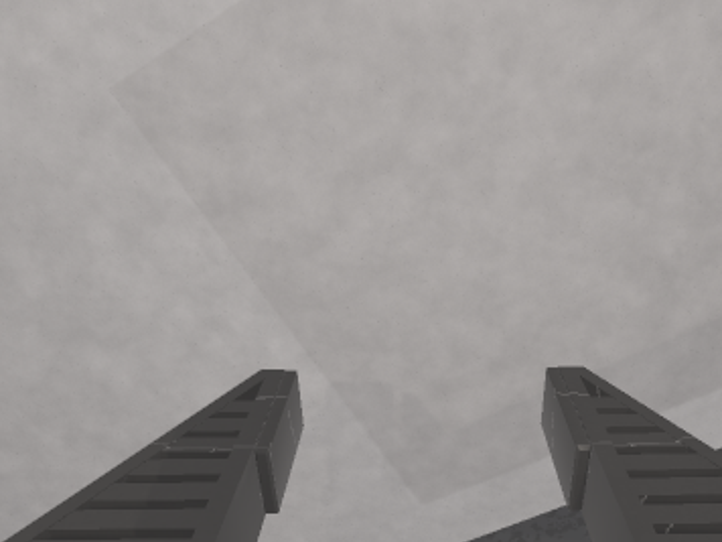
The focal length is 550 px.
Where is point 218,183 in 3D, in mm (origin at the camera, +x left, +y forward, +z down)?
(204, 837, -126)

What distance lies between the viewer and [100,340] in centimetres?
97.8

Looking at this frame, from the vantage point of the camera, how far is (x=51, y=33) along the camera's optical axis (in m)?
0.776

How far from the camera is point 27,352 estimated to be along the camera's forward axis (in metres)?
1.004

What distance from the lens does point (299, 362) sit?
3.134 feet

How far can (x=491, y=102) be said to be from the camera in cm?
74.1

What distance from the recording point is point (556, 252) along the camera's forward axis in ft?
2.690

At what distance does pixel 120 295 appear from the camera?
936mm

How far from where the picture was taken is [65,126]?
827 mm

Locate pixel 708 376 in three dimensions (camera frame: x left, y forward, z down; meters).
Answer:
(-0.600, 0.880, 0.183)

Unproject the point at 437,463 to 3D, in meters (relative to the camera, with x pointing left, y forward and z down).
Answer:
(-0.149, 1.020, 0.366)

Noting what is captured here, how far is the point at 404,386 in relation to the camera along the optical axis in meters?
0.954
